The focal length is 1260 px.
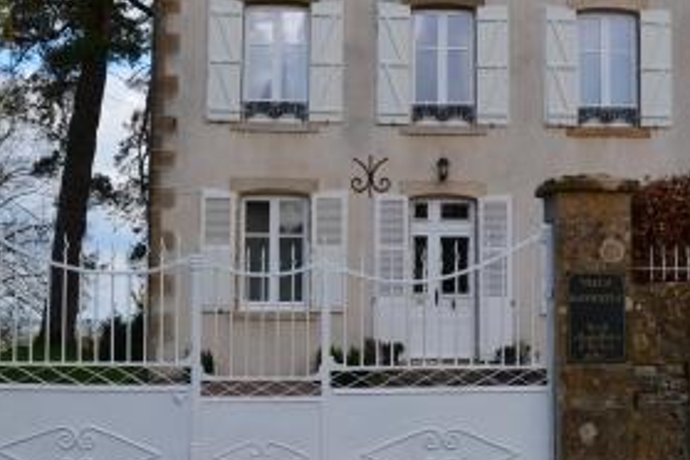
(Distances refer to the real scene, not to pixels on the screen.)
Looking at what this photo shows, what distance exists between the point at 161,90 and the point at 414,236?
3.73 m

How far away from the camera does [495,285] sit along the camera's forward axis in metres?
15.3

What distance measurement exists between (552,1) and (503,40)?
0.88 meters

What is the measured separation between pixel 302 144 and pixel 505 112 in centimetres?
267

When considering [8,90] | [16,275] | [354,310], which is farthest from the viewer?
[8,90]

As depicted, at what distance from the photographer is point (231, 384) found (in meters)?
8.60

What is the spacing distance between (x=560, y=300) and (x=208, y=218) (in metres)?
8.38

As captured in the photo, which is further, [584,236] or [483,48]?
[483,48]

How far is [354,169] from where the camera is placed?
16201mm

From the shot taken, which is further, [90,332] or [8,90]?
[8,90]

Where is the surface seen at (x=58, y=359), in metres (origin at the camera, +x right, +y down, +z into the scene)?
(-1.86, 0.84, 8.50)

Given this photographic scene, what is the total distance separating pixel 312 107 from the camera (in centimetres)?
1623

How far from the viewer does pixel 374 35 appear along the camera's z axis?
1638 cm

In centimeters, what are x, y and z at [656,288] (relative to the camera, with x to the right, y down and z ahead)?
(212, 40, 846)

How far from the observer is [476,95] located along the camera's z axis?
53.6 ft

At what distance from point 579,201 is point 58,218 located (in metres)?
15.3

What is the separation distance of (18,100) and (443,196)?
9.66m

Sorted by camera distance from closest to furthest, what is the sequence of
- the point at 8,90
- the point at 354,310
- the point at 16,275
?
1. the point at 16,275
2. the point at 354,310
3. the point at 8,90

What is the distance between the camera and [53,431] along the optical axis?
26.6ft

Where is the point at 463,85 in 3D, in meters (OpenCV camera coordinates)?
(1.57, -1.92, 16.56)

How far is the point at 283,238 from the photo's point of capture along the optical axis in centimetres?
1627

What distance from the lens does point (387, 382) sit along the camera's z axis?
855cm

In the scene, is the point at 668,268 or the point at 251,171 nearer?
the point at 668,268
